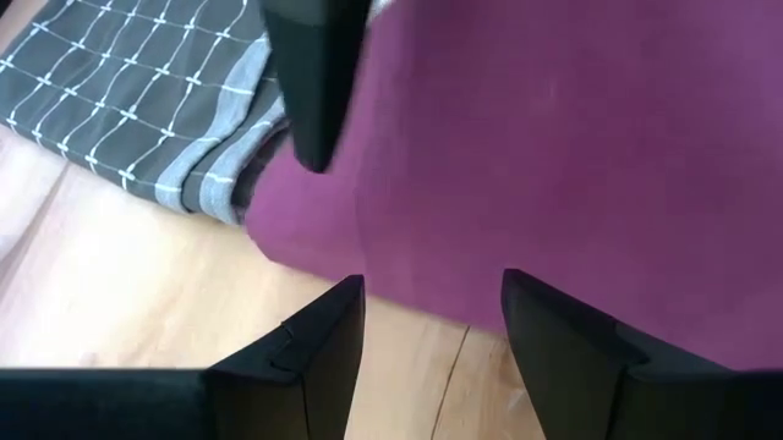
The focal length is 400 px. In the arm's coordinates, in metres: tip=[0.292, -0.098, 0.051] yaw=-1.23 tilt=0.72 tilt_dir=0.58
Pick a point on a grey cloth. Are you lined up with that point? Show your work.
Grey cloth: at (140, 91)
Where the gripper would land, going straight down: (449, 318)
Offset right in the image ≈ -0.185 m
Offset up in the image ≈ 0.143 m
Image right, in the arm's axes = (cos(yaw), sin(yaw)) = (cos(-1.23), sin(-1.23)) = (0.334, -0.942)
Image up, in the arm's axes = (-sin(yaw), cos(yaw)) = (0.942, 0.334)
Move = offset right · image right + offset up · image up = -0.185 · (0.334, -0.942) + 0.143 · (0.942, 0.334) = (0.073, 0.222) m
Goal = tip + move = (0.292, -0.098) + (0.073, 0.222) = (0.365, 0.124) m
Length of the move = √(0.073² + 0.222²) = 0.234 m
Lined up (within 0.02 m)? 0.234 ≥ 0.02, so no
